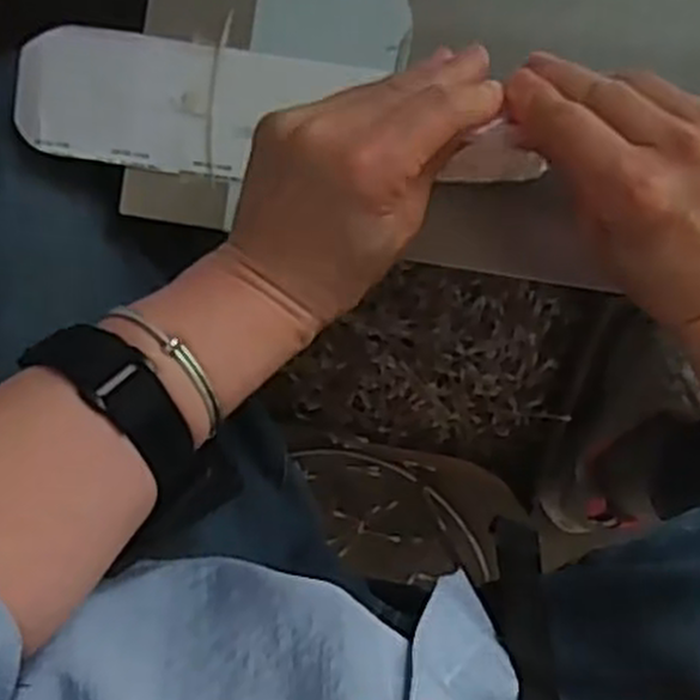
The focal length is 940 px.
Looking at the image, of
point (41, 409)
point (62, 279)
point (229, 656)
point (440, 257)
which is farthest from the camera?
point (440, 257)

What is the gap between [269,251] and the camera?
1.224 feet

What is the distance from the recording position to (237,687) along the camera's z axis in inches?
13.63

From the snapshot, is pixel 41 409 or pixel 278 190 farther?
pixel 278 190

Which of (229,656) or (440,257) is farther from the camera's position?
(440,257)

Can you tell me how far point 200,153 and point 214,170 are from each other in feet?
0.034

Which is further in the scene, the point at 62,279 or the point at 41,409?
the point at 62,279

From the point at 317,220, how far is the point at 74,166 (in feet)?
0.591

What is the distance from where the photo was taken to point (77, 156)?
18.26 inches

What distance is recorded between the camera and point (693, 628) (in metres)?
0.440

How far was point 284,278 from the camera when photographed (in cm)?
37.0

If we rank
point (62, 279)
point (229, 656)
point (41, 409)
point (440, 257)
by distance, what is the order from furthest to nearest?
point (440, 257) → point (62, 279) → point (229, 656) → point (41, 409)

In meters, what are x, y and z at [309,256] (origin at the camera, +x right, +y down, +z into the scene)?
(-0.016, -0.036, 0.366)

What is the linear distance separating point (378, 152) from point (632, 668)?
0.880 ft

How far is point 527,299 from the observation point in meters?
0.883

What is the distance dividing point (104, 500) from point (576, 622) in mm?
244

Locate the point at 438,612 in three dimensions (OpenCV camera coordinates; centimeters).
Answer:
(3.5, 10.6, 37.3)

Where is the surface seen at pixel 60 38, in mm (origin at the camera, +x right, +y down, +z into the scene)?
(-139, -148, 454)

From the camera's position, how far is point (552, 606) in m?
0.451

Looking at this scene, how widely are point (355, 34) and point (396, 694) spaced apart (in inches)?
12.08

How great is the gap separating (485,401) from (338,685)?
0.565 m

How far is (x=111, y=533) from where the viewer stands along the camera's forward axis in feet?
1.084

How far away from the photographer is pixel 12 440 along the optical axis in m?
0.314
